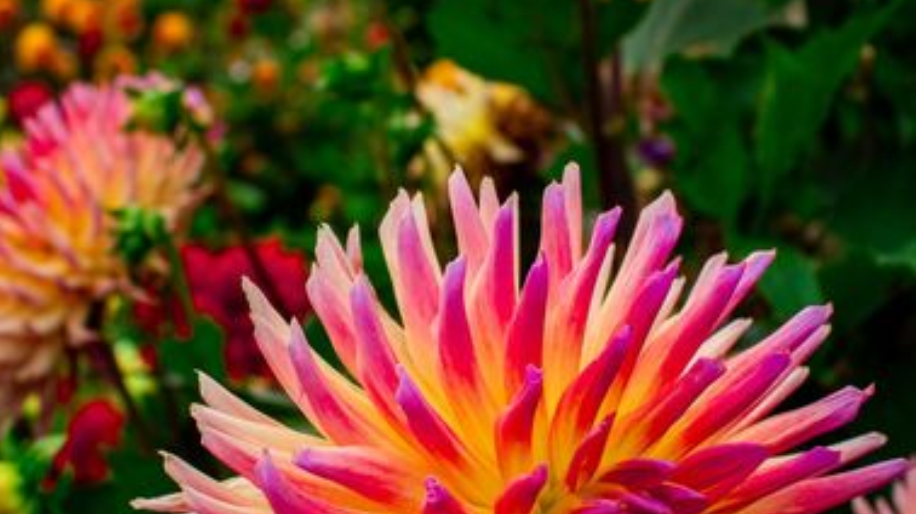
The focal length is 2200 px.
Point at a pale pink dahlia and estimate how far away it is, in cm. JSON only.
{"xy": [35, 253], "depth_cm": 110.4}
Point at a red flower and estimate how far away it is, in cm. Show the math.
Position in the image: (231, 294)
Edge pixels: (238, 377), (245, 250)
Apparent span = sqrt((245 - 238)**2 + (377 - 250)**2) = 127 px
Physical span ~ 6.9 cm
Depth = focal length * physical span / apparent span = 2200 * 6.9 / 127 = 119.5 cm
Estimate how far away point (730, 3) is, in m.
1.202
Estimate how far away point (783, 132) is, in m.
1.077
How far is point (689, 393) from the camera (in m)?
0.730
